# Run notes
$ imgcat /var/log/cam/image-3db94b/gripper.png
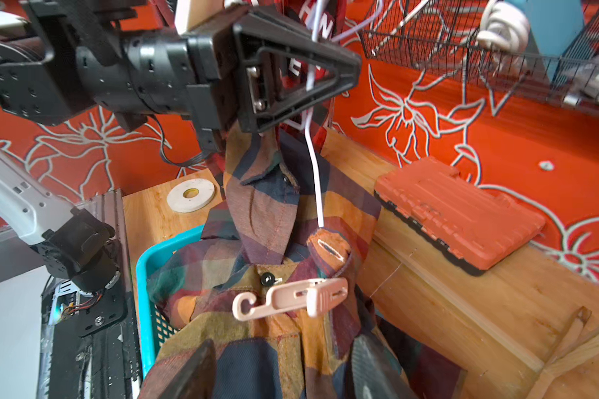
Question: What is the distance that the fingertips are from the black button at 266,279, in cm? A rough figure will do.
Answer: 12cm

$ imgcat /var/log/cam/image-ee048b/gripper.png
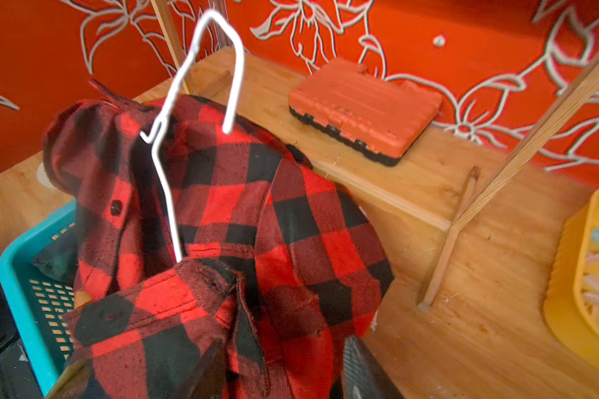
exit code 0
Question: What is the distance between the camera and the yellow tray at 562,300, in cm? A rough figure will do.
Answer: 29cm

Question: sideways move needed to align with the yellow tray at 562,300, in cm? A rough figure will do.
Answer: Right by 33cm

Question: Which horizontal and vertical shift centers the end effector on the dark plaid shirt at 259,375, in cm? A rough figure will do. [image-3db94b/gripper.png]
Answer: Left by 2cm, down by 6cm

